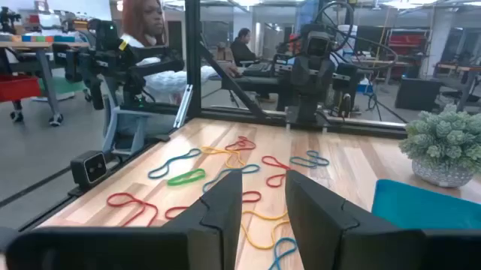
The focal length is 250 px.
Going by the picture alone, is the teal bin at (415, 207) up or down from the spiky green plant at (441, 143)? One word.
Answer: down
Which direction should the gripper move sideways to give the teal bin at (415, 207) a wide berth?
Answer: left
In the photo, do the fingertips sit to the right or to the left of the spiky green plant at (441, 143)?
Answer: left
